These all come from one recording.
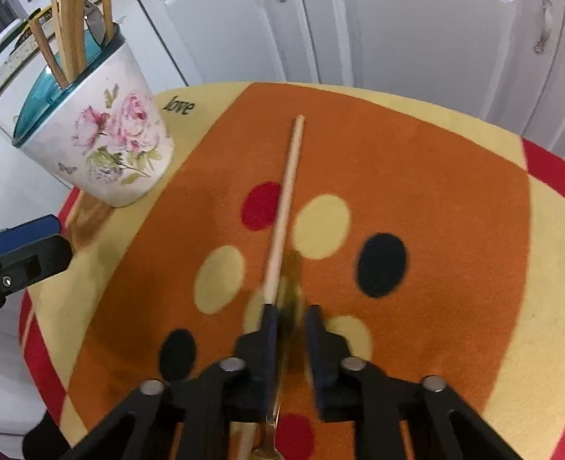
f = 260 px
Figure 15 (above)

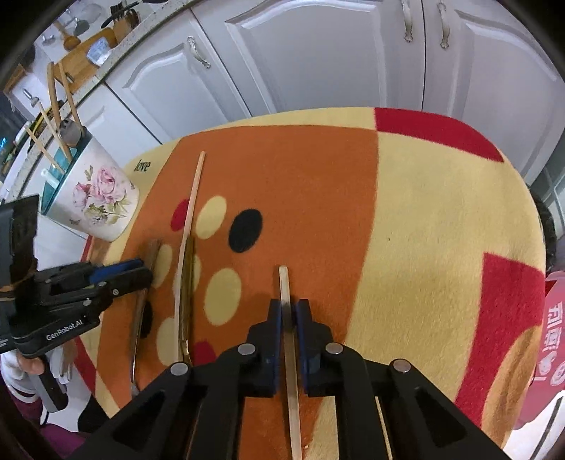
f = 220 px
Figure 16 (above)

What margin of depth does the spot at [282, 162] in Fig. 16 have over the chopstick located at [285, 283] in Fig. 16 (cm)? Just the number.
4.3
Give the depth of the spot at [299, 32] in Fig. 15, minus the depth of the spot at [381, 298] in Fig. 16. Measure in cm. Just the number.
30.2
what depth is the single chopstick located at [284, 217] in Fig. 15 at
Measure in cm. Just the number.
15.5
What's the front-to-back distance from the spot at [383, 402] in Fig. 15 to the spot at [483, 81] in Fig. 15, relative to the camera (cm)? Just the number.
24.3
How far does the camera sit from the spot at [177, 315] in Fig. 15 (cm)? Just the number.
14.5
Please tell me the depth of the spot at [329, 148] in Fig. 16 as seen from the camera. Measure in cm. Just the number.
16.8
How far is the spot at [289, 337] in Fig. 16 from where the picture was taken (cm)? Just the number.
12.3
